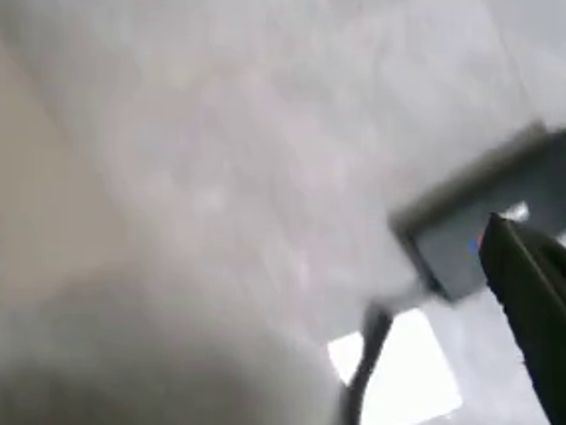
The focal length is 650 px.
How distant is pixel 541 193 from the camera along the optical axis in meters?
0.72

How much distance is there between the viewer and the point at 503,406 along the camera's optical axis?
739 millimetres

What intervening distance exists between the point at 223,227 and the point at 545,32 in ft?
1.37

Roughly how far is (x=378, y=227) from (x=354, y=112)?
0.436ft

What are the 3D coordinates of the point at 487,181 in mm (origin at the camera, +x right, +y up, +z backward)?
(215, 32, -730)

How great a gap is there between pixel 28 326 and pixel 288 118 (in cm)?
38.5

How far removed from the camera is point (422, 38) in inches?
30.43

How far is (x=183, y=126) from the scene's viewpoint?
0.74 m

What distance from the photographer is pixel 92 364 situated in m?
0.72

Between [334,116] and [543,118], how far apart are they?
0.23 m

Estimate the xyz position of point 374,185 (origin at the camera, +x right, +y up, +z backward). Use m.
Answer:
(0.098, 0.029, -0.743)

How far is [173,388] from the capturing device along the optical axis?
0.72 m

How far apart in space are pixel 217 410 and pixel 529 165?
16.94 inches

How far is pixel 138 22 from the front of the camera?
2.464 feet

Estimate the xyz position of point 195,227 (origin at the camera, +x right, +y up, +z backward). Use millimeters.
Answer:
(-100, -17, -731)

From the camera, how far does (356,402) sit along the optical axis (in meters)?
0.73

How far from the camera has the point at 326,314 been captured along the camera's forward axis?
0.73m

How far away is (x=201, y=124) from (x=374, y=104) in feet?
0.64
